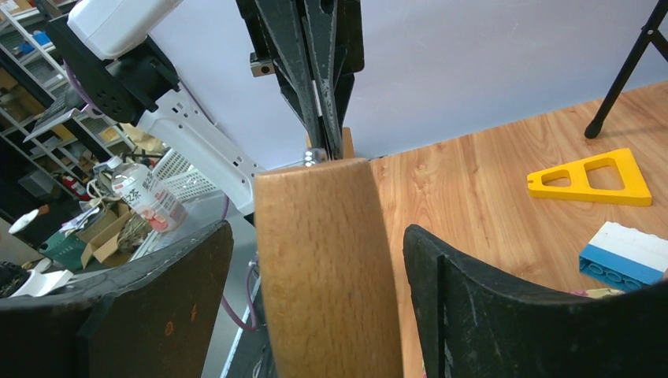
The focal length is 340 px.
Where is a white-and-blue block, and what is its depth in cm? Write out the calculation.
Pixel: (625, 253)
Edge pixels: (615, 288), (634, 229)
Size in the image = √((634 − 615)² + (288 − 229)²) = 62 px
Real size ≈ 6.6 cm
Depth = focal length × real size ÷ size in the image = 340 × 6.6 ÷ 62 = 36.2 cm
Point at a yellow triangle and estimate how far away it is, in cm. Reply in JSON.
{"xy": [634, 196], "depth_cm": 40.4}
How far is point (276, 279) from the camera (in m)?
0.110
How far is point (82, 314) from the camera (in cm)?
6.2
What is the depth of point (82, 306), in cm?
6.2
